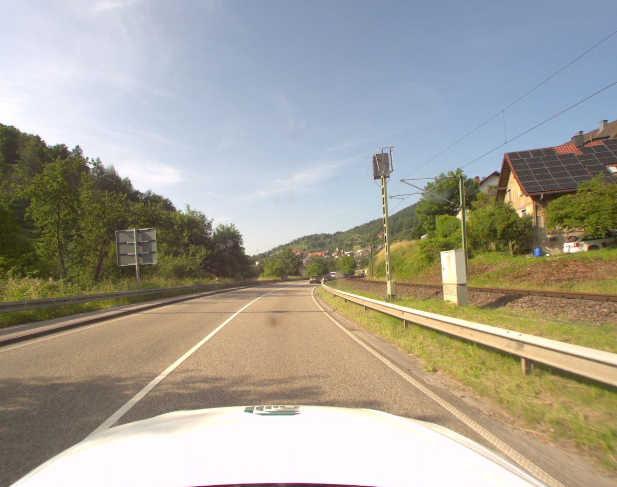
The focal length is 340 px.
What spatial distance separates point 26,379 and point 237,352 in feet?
11.7

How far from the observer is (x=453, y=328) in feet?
20.2

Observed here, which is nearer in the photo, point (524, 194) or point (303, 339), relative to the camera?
point (303, 339)

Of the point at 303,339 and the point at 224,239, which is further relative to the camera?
the point at 224,239

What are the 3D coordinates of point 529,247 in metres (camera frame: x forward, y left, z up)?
(32.26, -18.78, -0.48)

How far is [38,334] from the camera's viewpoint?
7696 mm

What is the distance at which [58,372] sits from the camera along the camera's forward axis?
15.8 feet

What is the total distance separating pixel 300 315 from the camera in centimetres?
1333

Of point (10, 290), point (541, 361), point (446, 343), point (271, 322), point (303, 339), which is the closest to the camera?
point (541, 361)

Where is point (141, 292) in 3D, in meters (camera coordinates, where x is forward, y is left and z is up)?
(18.01, 9.53, -2.71)

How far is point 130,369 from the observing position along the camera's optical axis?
202 inches

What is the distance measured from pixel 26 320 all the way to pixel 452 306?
12.8 metres

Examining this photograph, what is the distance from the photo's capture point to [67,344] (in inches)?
271

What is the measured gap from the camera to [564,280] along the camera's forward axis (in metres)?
17.2

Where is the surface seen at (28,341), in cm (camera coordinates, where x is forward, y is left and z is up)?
(718, 673, -230)

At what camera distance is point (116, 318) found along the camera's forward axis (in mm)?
11432

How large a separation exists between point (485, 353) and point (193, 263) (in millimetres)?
38554

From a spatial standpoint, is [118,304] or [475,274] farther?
[475,274]

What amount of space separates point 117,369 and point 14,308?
692 cm

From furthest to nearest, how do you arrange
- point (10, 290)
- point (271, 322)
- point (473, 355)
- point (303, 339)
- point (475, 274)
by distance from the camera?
point (475, 274)
point (10, 290)
point (271, 322)
point (303, 339)
point (473, 355)

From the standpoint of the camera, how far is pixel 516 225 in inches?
1190

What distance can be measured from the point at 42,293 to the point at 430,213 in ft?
164

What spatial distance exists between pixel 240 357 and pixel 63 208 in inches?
919
